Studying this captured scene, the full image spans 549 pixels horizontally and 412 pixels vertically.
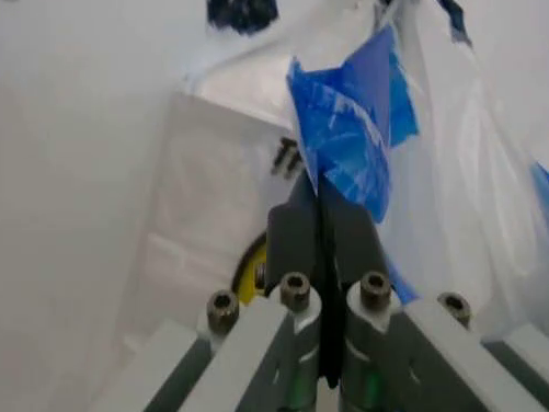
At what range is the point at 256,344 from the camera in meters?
0.071

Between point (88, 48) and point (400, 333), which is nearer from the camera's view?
point (400, 333)

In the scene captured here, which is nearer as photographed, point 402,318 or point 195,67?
point 402,318

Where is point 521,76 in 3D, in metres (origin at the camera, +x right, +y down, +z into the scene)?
(0.297, -0.117, 0.413)

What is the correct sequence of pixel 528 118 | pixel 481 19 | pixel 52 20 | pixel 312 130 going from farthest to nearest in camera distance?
pixel 528 118, pixel 481 19, pixel 52 20, pixel 312 130

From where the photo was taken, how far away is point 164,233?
27.3 centimetres

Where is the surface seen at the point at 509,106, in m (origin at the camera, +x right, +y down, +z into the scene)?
(0.288, -0.091, 0.422)

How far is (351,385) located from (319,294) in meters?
0.019

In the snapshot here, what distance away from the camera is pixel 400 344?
76 millimetres

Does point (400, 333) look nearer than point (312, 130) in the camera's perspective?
Yes

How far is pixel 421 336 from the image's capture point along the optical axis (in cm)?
7.0

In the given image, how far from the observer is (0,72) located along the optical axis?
236 mm

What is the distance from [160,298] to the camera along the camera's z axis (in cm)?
26.6

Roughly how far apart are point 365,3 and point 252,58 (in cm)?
10.9

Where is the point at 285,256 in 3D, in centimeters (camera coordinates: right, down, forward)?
(0.3, 1.0, 9.8)

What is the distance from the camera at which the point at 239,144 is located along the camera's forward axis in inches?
10.62

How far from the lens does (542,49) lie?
411 millimetres

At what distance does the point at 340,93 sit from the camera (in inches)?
5.16

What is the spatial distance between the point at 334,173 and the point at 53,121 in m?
0.224

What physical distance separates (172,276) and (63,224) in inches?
3.70

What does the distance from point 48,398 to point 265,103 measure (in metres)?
0.262

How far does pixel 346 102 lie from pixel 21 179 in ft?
0.810

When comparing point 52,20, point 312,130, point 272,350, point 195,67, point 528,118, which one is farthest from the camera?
point 528,118
